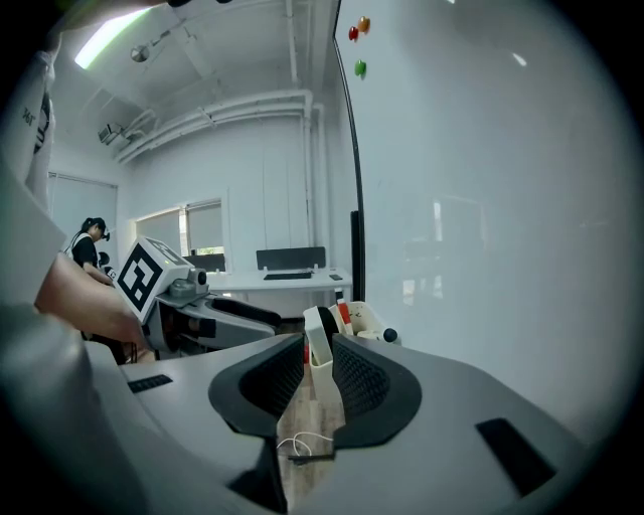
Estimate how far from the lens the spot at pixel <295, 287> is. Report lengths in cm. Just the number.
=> 121
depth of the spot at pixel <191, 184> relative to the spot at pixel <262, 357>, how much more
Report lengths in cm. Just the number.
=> 164
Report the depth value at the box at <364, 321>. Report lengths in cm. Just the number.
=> 25
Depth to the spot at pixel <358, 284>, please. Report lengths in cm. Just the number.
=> 28
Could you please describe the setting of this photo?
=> It is a bright indoor room with white walls, desks with monitors, and exposed pipes near the ceiling.
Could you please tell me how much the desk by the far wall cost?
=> I can't tell its price from the photo.
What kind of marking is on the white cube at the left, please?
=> A black and white square marker pattern
